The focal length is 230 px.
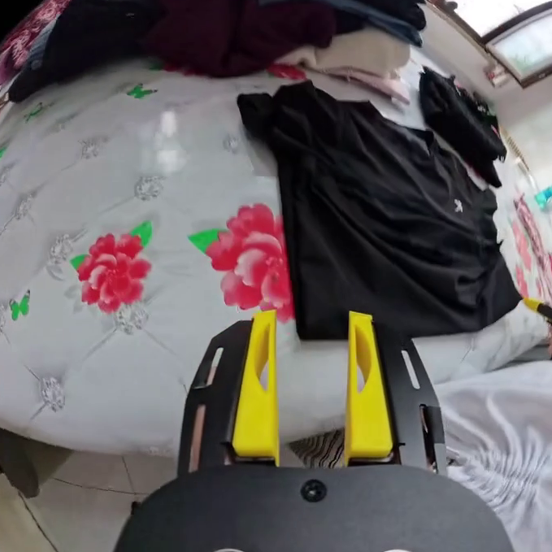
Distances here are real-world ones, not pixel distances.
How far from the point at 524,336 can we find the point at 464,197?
53.7cm

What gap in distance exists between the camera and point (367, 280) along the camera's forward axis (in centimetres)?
31.4

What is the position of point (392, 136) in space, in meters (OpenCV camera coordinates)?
(0.246, -0.331, 0.436)

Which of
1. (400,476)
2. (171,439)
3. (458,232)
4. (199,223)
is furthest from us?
(458,232)

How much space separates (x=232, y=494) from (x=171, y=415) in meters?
0.23

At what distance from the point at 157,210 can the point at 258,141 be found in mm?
191

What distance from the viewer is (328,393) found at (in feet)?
0.84

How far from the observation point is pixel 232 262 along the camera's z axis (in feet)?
0.93

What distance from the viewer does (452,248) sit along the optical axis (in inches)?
15.19

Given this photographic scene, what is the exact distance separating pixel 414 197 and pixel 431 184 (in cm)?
12.0

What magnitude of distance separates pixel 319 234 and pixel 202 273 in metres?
0.16

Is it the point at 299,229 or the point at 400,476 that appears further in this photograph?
the point at 299,229

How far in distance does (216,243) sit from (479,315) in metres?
0.52

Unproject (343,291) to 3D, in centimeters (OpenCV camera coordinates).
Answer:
(9.0, 1.9, 29.8)

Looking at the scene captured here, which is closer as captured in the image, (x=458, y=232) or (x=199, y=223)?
(x=199, y=223)

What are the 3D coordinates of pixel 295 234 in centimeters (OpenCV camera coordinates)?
(2.5, -5.6, 30.6)

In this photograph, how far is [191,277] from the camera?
265mm

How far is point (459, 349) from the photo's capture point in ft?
1.08

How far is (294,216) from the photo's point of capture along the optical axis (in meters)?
0.31

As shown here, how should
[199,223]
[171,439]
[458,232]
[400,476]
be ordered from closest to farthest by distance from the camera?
[400,476], [171,439], [199,223], [458,232]

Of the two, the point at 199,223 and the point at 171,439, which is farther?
the point at 199,223

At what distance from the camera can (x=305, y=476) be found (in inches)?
1.66

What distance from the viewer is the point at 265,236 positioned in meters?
0.30
